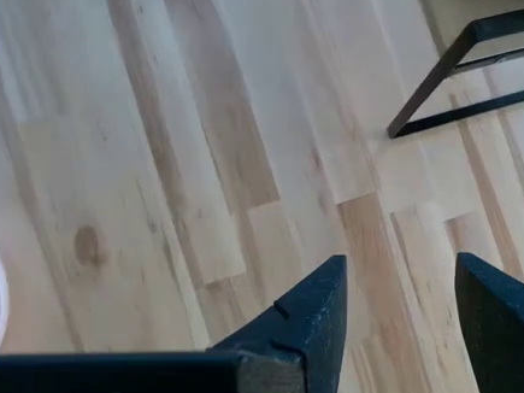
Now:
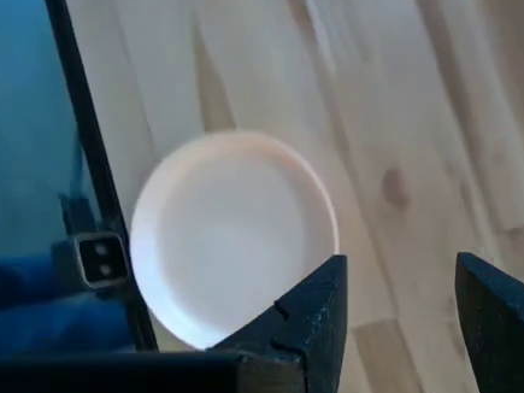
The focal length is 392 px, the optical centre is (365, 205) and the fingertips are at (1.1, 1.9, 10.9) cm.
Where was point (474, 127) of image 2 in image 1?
[177, 185]
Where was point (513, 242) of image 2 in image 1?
[213, 295]
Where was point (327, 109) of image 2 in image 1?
[9, 157]
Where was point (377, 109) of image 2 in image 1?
[73, 162]
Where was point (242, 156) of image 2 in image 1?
out of view
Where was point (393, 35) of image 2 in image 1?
[96, 90]
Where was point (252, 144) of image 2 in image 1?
out of view
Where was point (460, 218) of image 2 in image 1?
[162, 274]
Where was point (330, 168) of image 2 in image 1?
[7, 221]
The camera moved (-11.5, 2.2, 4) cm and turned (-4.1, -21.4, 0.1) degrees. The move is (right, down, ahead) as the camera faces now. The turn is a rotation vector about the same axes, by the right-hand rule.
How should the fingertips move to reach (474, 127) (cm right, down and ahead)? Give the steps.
Match in image 1: (177, 185)
Lens distortion: small
Without the rotation = (177, 185) rotated by (4.1, 21.4, -0.1) degrees = (335, 160)
Disparity in x = 335 − 474 = -139 px
Pixels from centre = 335 − 365 = -30 px
Depth = (focal length × move right − pixels from centre × move ahead) / disparity = (392 × (-11.5) − (-30) × 4) / (-139) = (-4508 − (-120)) / (-139) = -4388 / (-139) = 31.6 cm
Right of the camera = (x − centre x) × depth / focal length = (474 − 365) × 31.6 / 392 = 8.8 cm
Down from the camera = (y − centre y) × depth / focal length = (127 − 205) × 31.6 / 392 = -6.3 cm
Offset = (right, down, depth) − fingertips = (8.8, -6.3, 31.6) − (1.1, 1.9, 10.9) = (7.7, -8.2, 20.7) cm
If I closed now, would that point be between the fingertips? no
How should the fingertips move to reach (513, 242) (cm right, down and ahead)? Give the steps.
Match in image 1: (213, 295)
Lens distortion: small
Without the rotation = (213, 295) rotated by (4.1, 21.4, -0.1) degrees = (367, 261)
Disparity in x = 367 − 513 = -146 px
Pixels from centre = 367 − 365 = 2 px
Depth = (focal length × move right − pixels from centre × move ahead) / disparity = (392 × (-11.5) − 2 × 4) / (-146) = (-4508 − 8) / (-146) = -4516 / (-146) = 30.9 cm
Right of the camera = (x − centre x) × depth / focal length = (513 − 365) × 30.9 / 392 = 11.7 cm
Down from the camera = (y − centre y) × depth / focal length = (242 − 205) × 30.9 / 392 = 2.9 cm
Offset = (right, down, depth) − fingertips = (11.7, 2.9, 30.9) − (1.1, 1.9, 10.9) = (10.6, 1.0, 20.0) cm
If I closed now, would that point be between the fingertips? no
